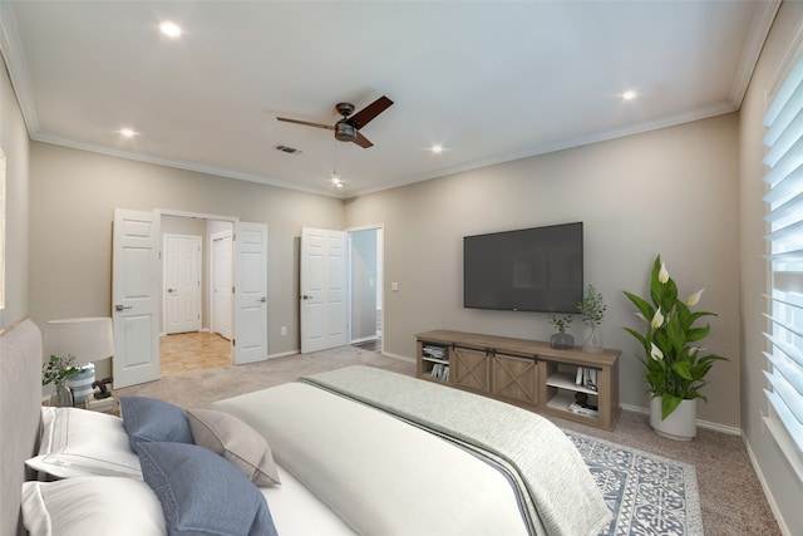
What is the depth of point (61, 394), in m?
1.93
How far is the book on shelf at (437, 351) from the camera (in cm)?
418.4
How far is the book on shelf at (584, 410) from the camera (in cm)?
309.0
